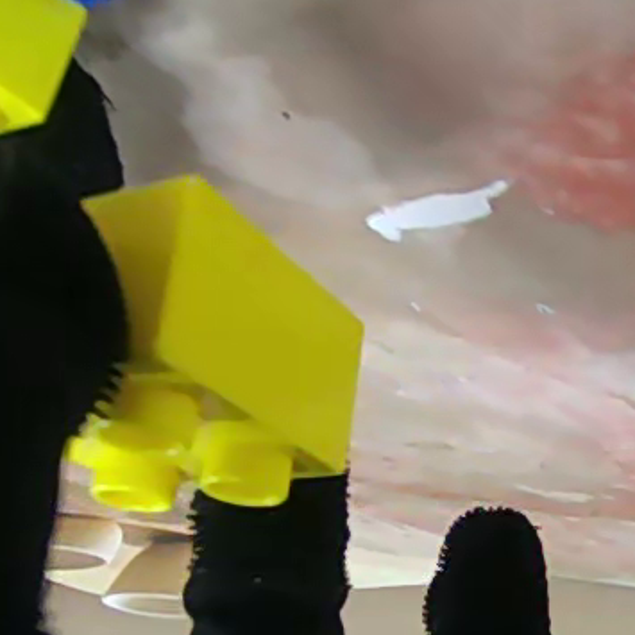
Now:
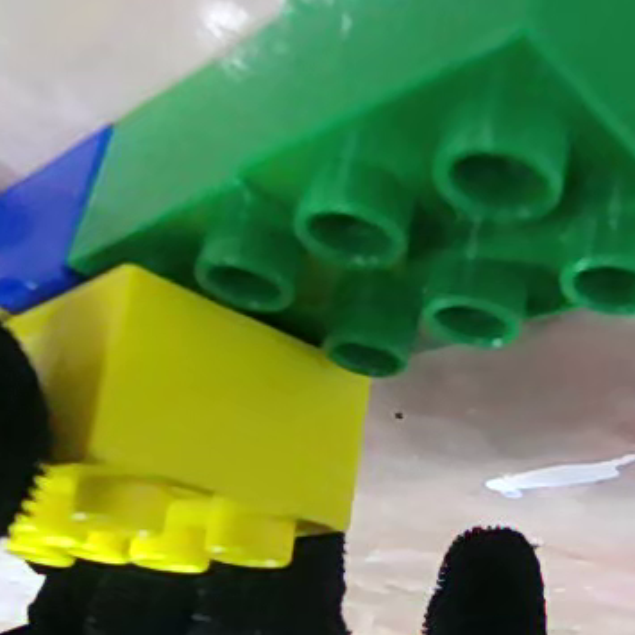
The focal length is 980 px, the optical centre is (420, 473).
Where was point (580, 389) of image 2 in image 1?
[454, 82]
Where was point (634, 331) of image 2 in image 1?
[501, 0]
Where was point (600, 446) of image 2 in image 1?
[472, 168]
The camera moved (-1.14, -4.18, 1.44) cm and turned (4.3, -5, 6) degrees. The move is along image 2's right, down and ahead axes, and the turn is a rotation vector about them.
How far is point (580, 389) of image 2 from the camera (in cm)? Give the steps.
In image 1: (454, 82)
Lens distortion: small
With the camera's turn undone = (454, 82) rotated by (-4.3, 5, -6) degrees = (501, 157)
Disparity in y = 157 - 389 = -232 px
Pixels from centre = 157 - 473 = -316 px
Depth = (focal length × move down - pixels from centre × move ahead) / disparity = (980 × (-4.18) - (-316) × 1.44) / (-232) = (-4096.4 - (-455.04)) / (-232) = -3641.36 / (-232) = 15.7 cm
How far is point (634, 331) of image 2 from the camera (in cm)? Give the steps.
In image 1: (501, 0)
Lens distortion: small
With the camera's turn undone = (501, 0) rotated by (-4.3, 5, -6) degrees = (539, 74)
Disparity in y = 74 - 331 = -257 px
Pixels from centre = 74 - 473 = -399 px
Depth = (focal length × move down - pixels from centre × move ahead) / disparity = (980 × (-4.18) - (-399) × 1.44) / (-257) = (-4096.4 - (-574.56)) / (-257) = -3521.84 / (-257) = 13.7 cm
